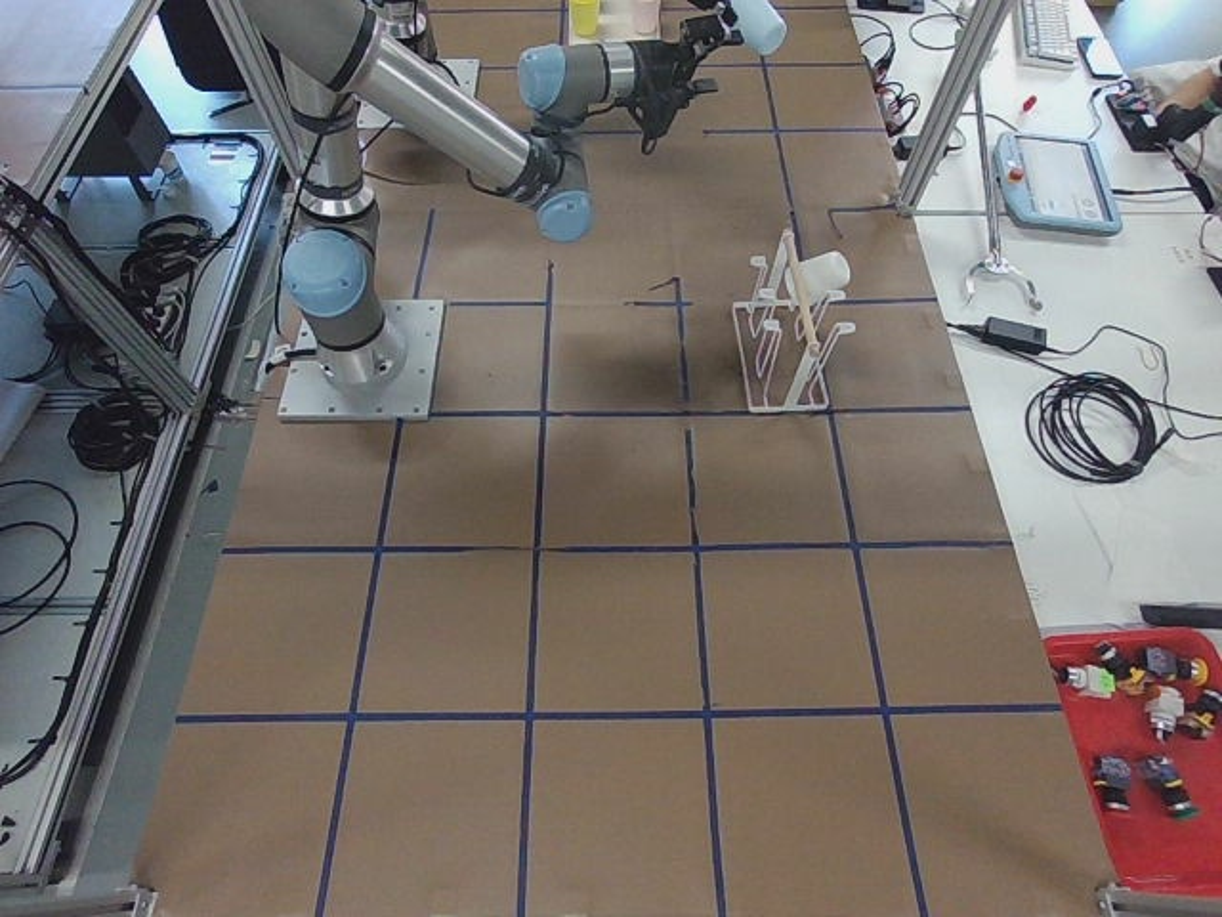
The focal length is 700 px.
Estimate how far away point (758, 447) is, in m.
1.146
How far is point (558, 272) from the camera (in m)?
1.340
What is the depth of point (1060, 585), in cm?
110.3
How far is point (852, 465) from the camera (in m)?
1.125
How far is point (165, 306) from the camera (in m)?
2.120
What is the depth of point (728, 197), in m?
1.437
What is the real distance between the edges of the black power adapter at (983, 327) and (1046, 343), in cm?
11.7
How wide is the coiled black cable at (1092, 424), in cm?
19.5
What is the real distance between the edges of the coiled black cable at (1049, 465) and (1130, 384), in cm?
23.2
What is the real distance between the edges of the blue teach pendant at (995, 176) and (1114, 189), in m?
0.247
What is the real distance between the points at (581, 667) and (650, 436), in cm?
38.5
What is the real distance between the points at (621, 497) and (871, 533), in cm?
38.4
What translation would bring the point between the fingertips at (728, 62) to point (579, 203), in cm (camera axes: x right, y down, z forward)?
-21.9, 25.2, -11.3
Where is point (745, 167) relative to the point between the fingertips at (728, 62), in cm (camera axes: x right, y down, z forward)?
10.7, -1.0, 42.2
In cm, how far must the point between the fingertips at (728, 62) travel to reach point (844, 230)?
46.0
